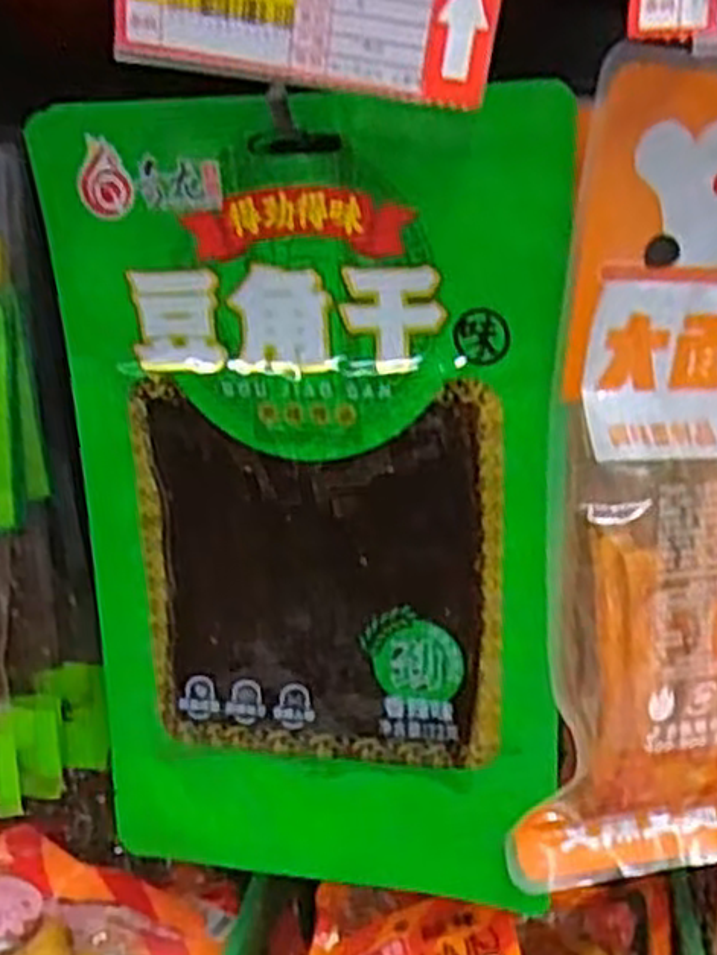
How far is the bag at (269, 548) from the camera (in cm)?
36.1
